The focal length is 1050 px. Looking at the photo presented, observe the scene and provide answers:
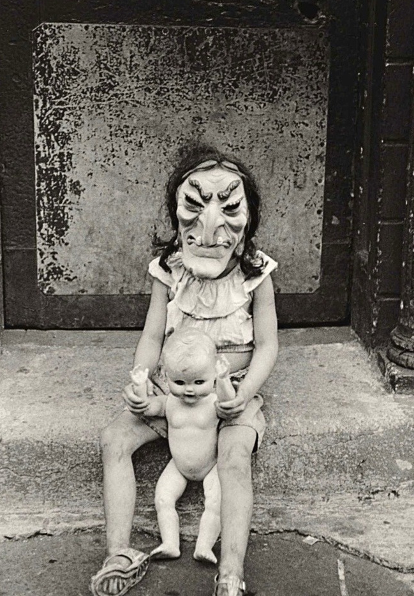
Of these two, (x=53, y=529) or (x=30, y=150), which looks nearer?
(x=53, y=529)

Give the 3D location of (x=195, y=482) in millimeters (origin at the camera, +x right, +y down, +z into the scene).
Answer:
(-40, 641, 3663)

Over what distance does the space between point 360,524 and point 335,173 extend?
1597mm

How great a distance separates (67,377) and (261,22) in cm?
165

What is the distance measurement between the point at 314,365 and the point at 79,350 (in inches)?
39.2

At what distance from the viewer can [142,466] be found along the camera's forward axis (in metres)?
3.73

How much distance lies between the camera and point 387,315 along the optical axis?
4329 millimetres

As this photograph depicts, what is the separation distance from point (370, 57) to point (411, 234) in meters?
0.78

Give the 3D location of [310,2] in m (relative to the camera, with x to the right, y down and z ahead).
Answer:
(0.43, -1.22, 4.35)

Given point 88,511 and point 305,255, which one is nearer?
point 88,511

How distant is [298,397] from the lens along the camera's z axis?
13.2 feet

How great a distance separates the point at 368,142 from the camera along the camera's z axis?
4.37 metres

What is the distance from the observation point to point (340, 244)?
466 centimetres

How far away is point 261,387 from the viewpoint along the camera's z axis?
4090mm

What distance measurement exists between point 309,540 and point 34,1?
2390 millimetres

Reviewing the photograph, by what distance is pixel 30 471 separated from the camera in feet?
12.4

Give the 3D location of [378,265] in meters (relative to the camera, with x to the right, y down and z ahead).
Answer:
(0.70, -0.13, 4.26)

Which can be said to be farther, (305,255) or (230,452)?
(305,255)

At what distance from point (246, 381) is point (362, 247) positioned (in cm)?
123

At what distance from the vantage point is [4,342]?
4514 millimetres

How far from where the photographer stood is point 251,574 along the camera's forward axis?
11.0 feet
